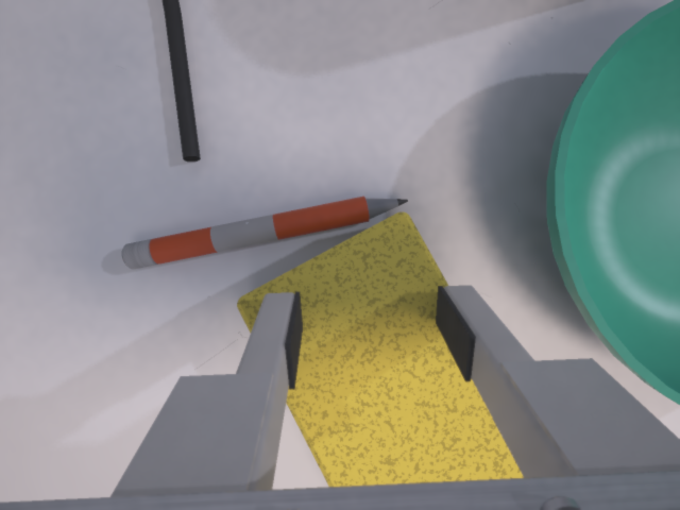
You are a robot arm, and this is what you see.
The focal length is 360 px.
I'm trying to figure out if the sponge located at (383, 367) or the point at (442, 219) is closer to the camera. Which?
the sponge located at (383, 367)
What distance is the point at (77, 101) from the camera at?
156 mm
Give me the depth of the pen located at (255, 231).
141 mm
